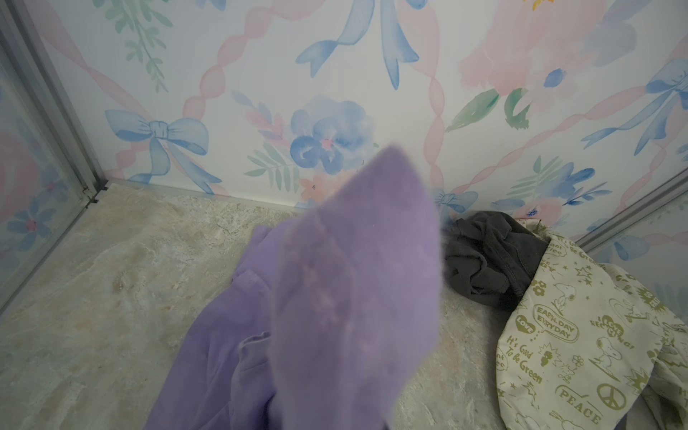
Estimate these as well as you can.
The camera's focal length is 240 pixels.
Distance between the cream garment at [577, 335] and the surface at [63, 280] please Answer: 29.9in.
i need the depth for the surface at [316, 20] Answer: 12.2in.
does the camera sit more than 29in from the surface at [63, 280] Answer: No.
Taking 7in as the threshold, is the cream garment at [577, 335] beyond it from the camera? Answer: Yes.
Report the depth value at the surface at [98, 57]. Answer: 12.4in.
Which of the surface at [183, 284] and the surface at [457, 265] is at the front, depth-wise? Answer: The surface at [183, 284].
